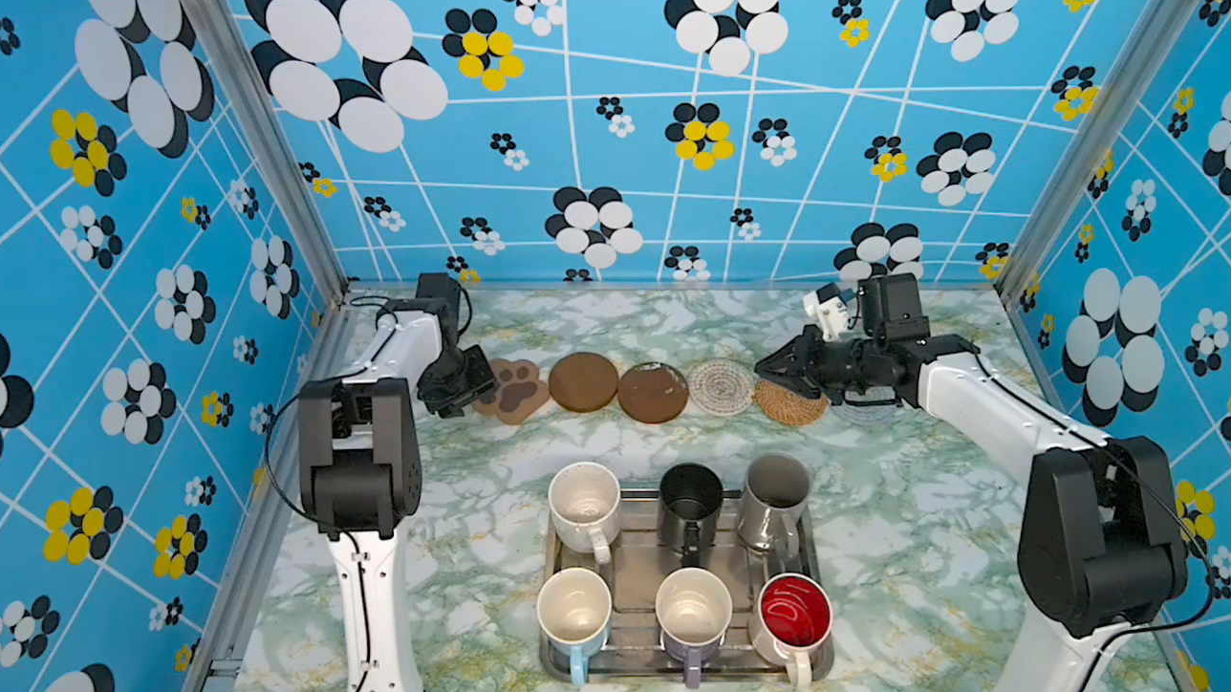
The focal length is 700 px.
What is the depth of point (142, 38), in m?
0.79
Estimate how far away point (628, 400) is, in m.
1.08
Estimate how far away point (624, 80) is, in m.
0.98
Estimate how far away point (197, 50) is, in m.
0.88
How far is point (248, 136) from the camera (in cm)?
99.6
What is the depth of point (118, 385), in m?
0.76
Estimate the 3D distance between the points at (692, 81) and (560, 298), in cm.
42.7
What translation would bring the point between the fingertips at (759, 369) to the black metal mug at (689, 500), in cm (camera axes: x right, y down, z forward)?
-9.1, 17.5, 1.2
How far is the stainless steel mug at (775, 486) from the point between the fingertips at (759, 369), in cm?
15.3
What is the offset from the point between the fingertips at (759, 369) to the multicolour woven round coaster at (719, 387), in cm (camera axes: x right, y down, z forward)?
-3.3, 3.2, 15.6
